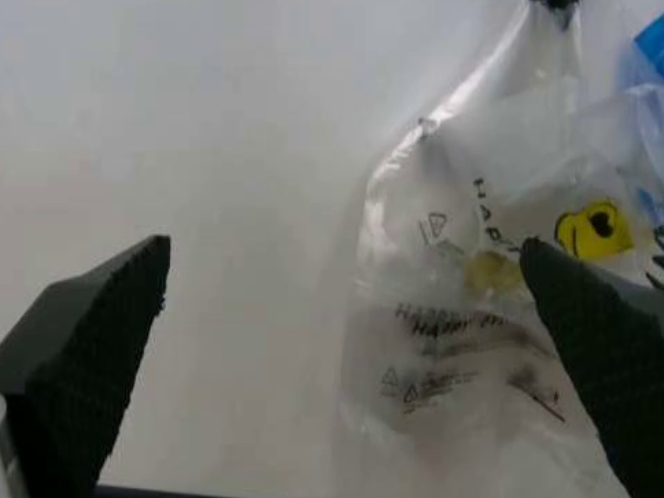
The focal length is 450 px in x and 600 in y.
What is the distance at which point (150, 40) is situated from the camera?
0.431 m

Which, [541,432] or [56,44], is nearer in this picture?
[56,44]

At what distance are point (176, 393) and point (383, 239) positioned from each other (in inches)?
11.29

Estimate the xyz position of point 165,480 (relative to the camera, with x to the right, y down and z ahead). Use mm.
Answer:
(-209, 218, 547)

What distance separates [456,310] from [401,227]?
9.0 cm

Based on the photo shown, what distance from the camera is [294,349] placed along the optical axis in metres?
0.525

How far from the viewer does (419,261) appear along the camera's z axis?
46.0 centimetres

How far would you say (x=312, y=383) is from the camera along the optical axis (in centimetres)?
53.2

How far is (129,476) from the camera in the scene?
0.545m

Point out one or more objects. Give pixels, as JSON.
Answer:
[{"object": "yellow smiley", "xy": [594, 228]}]

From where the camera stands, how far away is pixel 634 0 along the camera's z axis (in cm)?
46.1

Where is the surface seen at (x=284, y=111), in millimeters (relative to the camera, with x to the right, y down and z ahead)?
(-49, -106, 459)

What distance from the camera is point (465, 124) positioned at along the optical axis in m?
0.440

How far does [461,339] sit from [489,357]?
47mm

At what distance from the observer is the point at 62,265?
48.4cm

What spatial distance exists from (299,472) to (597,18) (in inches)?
19.58
